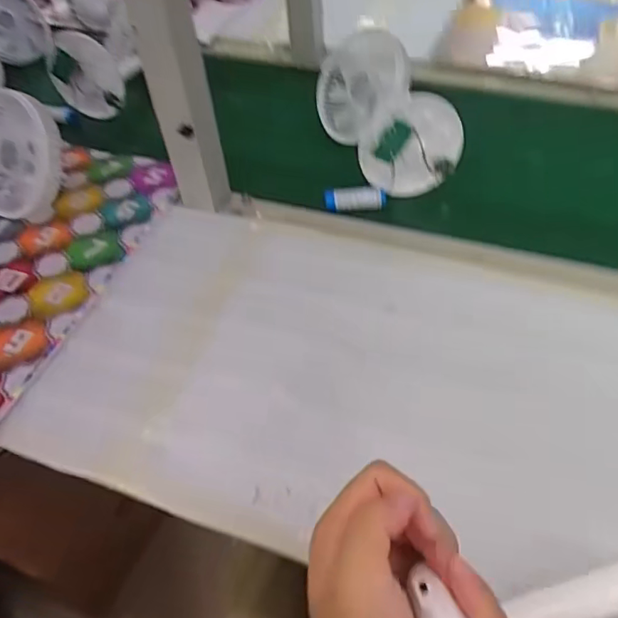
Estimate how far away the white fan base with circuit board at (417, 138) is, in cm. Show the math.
Endpoints: (357, 145), (464, 145)
Real size: about 11.4 cm
Apparent size = 464 - 357 = 107 px
Focal length: about 570 px
Distance from the camera = focal length * real size / apparent size = 570 * 11.4 / 107 = 60.7 cm
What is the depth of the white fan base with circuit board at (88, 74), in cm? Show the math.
Endpoints: (53, 34), (119, 111)
Real size: about 13.2 cm
Apparent size = sqrt((119 - 53)^2 + (111 - 34)^2) = 101 px
Distance from the camera = focal length * real size / apparent size = 570 * 13.2 / 101 = 74.5 cm
